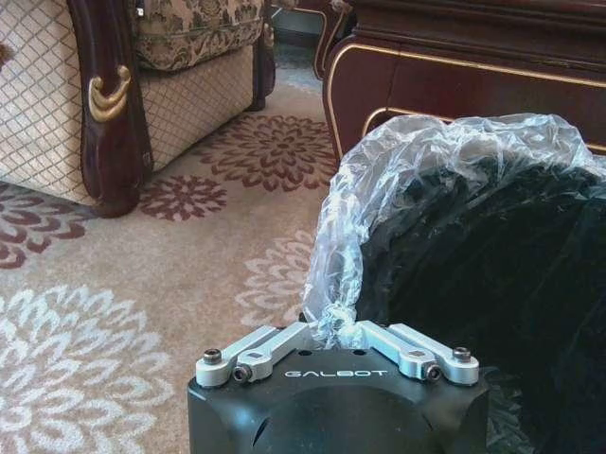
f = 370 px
The depth of the surface at (x=34, y=322) is 61.2 cm.
The depth of the surface at (x=155, y=115) is 88.6 cm.
The depth of the surface at (x=167, y=165) is 100.1 cm.
The depth of the surface at (x=232, y=210) is 92.8 cm.
The depth of the surface at (x=80, y=39) is 64.7 cm.
